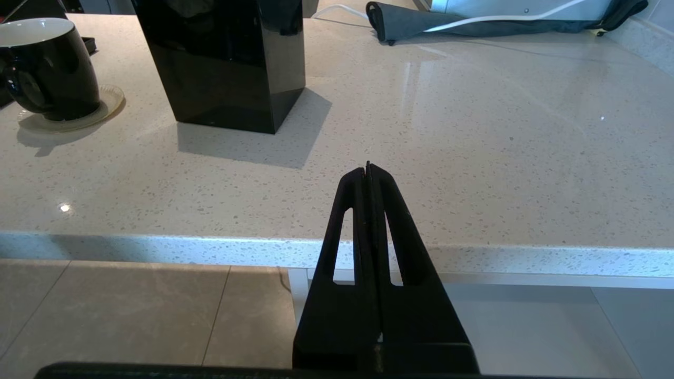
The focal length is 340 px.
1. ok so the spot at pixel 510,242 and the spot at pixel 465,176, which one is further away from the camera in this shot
It's the spot at pixel 465,176.
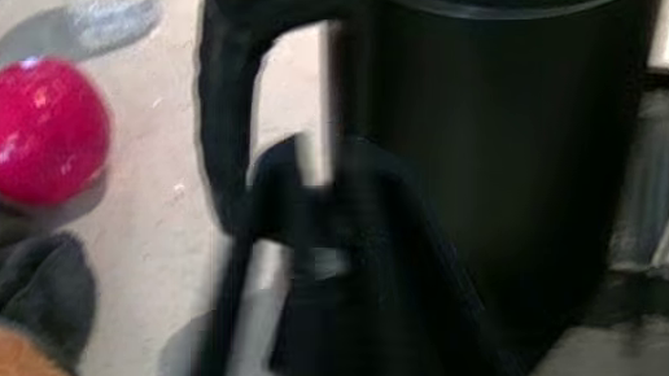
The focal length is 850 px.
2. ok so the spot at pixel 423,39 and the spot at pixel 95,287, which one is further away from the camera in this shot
It's the spot at pixel 95,287.
